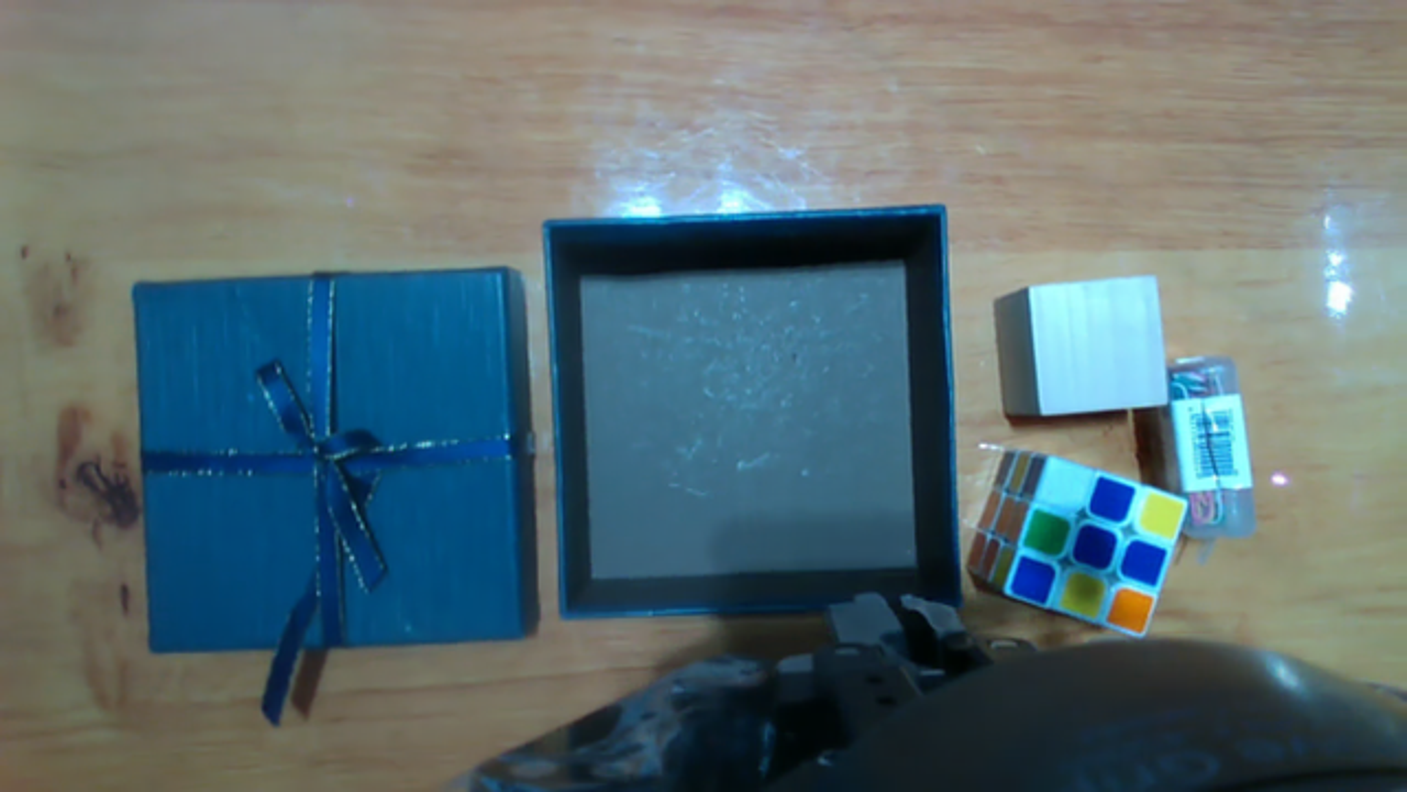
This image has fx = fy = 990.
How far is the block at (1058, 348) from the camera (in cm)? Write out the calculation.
True span ≈ 6.4 cm
Opposite edges: (998, 354), (1162, 340)
Apparent span = sqrt((1162 - 998)^2 + (354 - 340)^2) = 165 px
Distance = focal length * true span / apparent span = 990 * 6.4 / 165 = 38.4 cm
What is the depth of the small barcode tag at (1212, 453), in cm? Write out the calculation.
True span ≈ 3.4 cm
Opposite edges: (1206, 399), (1217, 488)
Apparent span = sqrt((1217 - 1206)^2 + (488 - 399)^2) = 90 px
Distance = focal length * true span / apparent span = 990 * 3.4 / 90 = 37.4 cm
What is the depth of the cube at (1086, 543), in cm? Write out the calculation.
True span ≈ 7.3 cm
Opposite edges: (984, 511), (1166, 569)
Apparent span = sqrt((1166 - 984)^2 + (569 - 511)^2) = 191 px
Distance = focal length * true span / apparent span = 990 * 7.3 / 191 = 37.8 cm
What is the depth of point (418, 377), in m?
0.399
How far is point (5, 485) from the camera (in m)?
0.435
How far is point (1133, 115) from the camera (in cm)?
42.8
